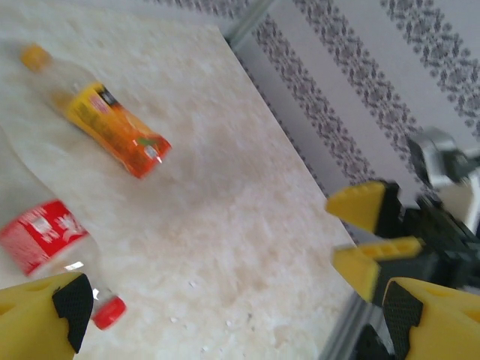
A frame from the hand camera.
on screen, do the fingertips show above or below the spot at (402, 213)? below
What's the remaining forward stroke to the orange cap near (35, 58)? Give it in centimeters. 30.1 centimeters
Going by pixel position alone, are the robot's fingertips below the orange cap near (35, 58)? yes
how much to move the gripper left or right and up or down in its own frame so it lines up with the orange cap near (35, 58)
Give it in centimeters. 23.8 centimeters left, 5.3 centimeters up
